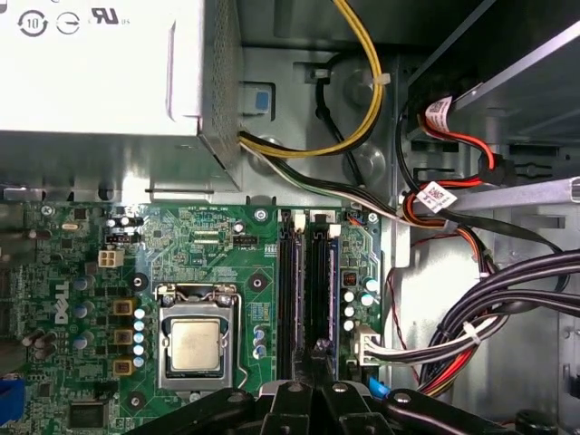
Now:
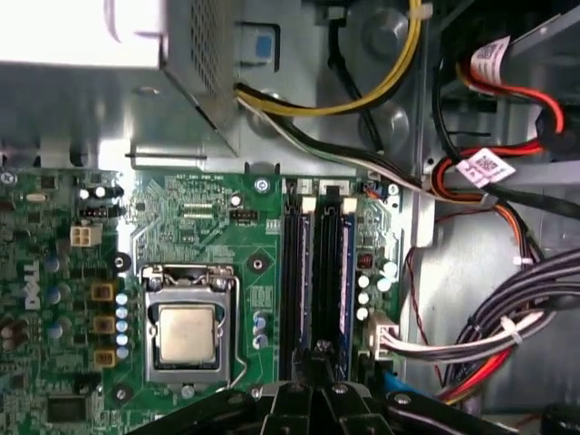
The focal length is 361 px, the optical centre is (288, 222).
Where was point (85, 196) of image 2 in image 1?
[112, 225]
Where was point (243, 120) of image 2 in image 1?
[245, 160]
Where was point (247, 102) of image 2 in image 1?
[248, 146]
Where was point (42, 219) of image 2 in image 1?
[73, 245]
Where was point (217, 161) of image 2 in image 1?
[222, 195]
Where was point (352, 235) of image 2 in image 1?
[337, 255]
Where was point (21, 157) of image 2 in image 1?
[58, 193]
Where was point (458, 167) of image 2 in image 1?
[418, 196]
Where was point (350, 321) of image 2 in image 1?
[336, 330]
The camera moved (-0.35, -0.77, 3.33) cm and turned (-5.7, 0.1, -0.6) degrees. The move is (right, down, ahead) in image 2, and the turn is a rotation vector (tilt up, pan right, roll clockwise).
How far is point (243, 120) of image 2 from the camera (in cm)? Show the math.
Match in image 1: (245, 160)
Lens distortion: small
Corrected for the turn = (245, 160) rotated by (5.7, -0.1, 0.6) degrees = (244, 122)
Disparity in y = 122 − 120 = 2 px, too small to triangulate
Depth ≈ 20.3 cm
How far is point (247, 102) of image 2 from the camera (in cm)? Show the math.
Match in image 1: (248, 146)
Lens distortion: small
Corrected for the turn = (248, 146) rotated by (5.7, -0.1, 0.6) degrees = (247, 107)
Disparity in y = 107 − 102 = 5 px, too small to triangulate
Depth ≈ 17.8 cm
